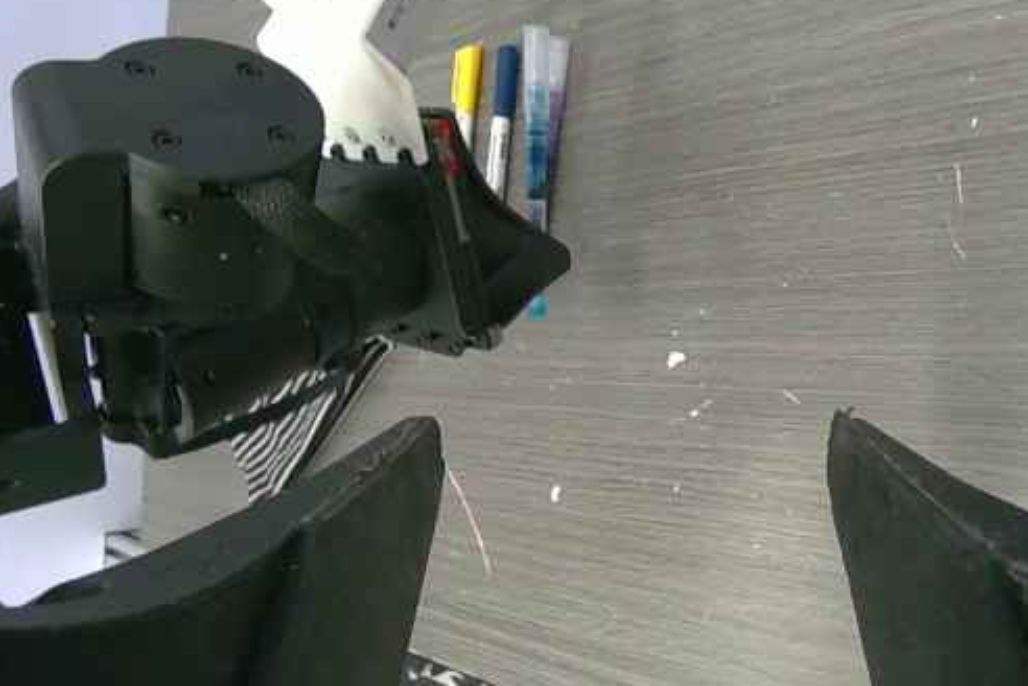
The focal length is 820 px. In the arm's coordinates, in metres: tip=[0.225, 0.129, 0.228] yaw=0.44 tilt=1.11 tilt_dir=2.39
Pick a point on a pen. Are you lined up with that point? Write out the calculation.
Pen: at (508, 57)
Spot straight below the gripper: (959, 424)
Offset right in the picture ≈ -0.238 m
Offset up in the picture ≈ 0.210 m
Picture right, in the arm's axes = (cos(yaw), sin(yaw)) = (cos(0.44), sin(0.44)) = (0.905, 0.426)
Picture up, in the arm's axes = (-sin(yaw), cos(yaw)) = (-0.426, 0.905)
Move = offset right * picture right + offset up * picture up = -0.238 * (0.905, 0.426) + 0.210 * (-0.426, 0.905) = (-0.305, 0.089) m
Goal = tip + move = (0.225, 0.129) + (-0.305, 0.089) = (-0.080, 0.218) m
Distance to move = sqrt((-0.305)^2 + 0.089^2) = 0.318 m
Lined up (within 0.02 m)? 0.318 >= 0.02, so no
